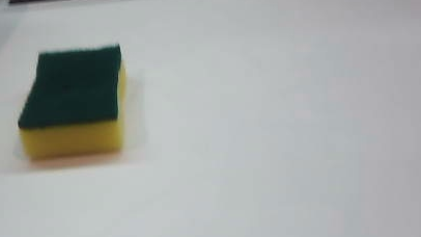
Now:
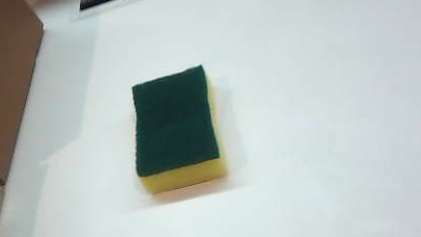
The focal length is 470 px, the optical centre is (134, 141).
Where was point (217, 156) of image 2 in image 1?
[114, 118]
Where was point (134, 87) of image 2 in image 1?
[41, 55]
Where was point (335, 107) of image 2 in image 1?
[248, 105]
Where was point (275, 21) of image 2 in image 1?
[201, 35]
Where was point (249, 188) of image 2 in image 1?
[143, 165]
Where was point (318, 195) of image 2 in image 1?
[218, 177]
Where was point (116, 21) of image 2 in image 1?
[43, 17]
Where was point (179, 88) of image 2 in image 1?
[91, 62]
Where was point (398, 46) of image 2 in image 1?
[317, 65]
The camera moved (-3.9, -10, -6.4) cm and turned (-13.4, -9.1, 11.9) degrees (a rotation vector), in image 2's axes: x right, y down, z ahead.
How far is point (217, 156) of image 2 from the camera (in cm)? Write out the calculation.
Same point in image 1: (114, 118)
Lens distortion: small
With the camera's turn undone = (114, 118) rotated by (13.4, 9.1, -11.9) degrees = (173, 2)
Shift in y = 2 - 156 = -154 px
Pixels from centre = 2 - 141 = -139 px
Depth = (focal length * move down - pixels from centre * move ahead) / shift = (470 * (-10) - (-139) * (-6.4)) / (-154) = (-4700 - 889.6) / (-154) = -5589.6 / (-154) = 36.3 cm
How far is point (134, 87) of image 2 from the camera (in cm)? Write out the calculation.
Same point in image 1: (41, 55)
Lens distortion: small
With the camera's turn undone = (41, 55) rotated by (13.4, 9.1, -11.9) degrees = (85, -47)
Shift in y = -47 - 87 = -134 px
Pixels from centre = -47 - 141 = -188 px
Depth = (focal length * move down - pixels from centre * move ahead) / shift = (470 * (-10) - (-188) * (-6.4)) / (-134) = (-4700 - 1203.2) / (-134) = -5903.2 / (-134) = 44.1 cm
